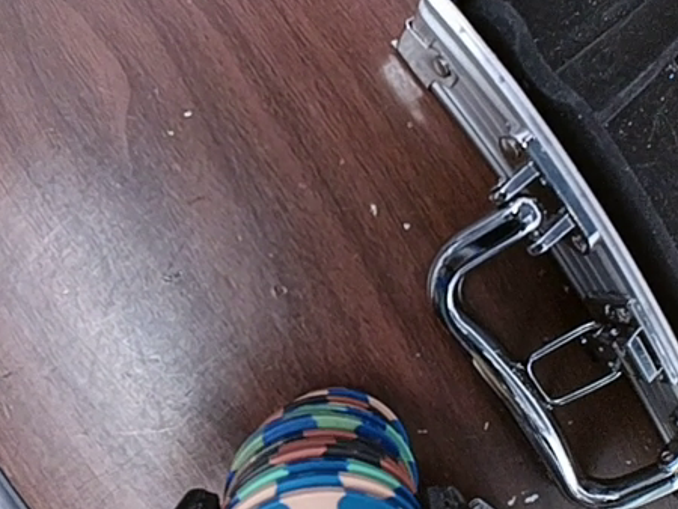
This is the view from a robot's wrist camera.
Given the spot at pixel (363, 273) and the spot at pixel (494, 88), return the one closer to the camera. Format: JSON -> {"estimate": "spot at pixel (494, 88)"}
What depth would a depth sensor at the camera report for the spot at pixel (190, 363), in cm? Format: JSON -> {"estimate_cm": 12.7}
Tell which is farther away: the spot at pixel (641, 21) or the spot at pixel (612, 220). Format: JSON -> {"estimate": "spot at pixel (641, 21)"}
So how far away from us is the spot at pixel (62, 264) in this picture, in cm? Format: JSON -> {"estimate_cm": 12.3}
distance camera the spot at pixel (613, 33)
(in cm) Format: JSON -> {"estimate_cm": 14.0}
